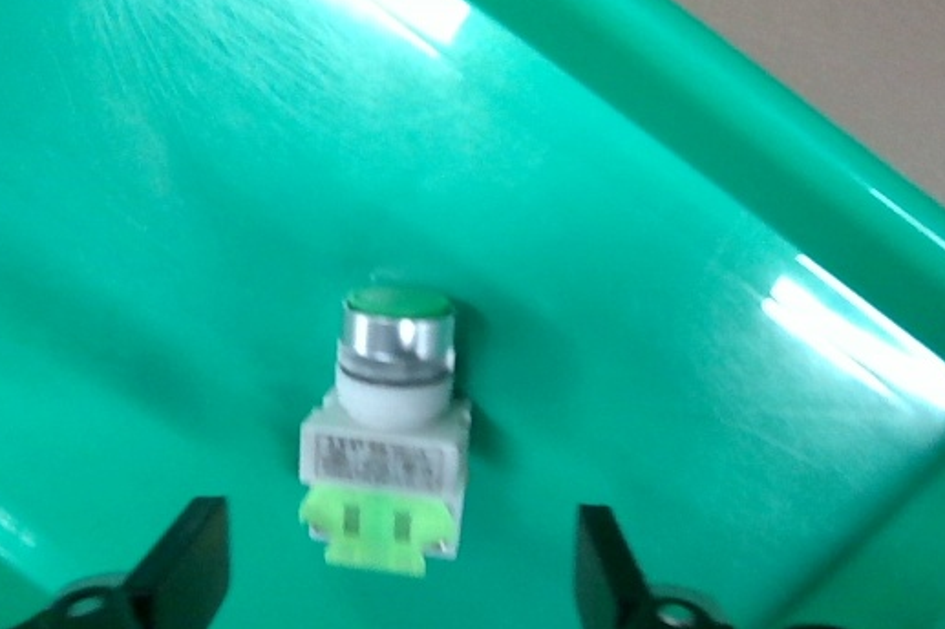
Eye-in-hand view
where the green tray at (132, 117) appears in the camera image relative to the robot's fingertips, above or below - above
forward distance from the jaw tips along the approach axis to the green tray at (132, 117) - 0.020 metres
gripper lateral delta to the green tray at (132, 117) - left 0.068 metres
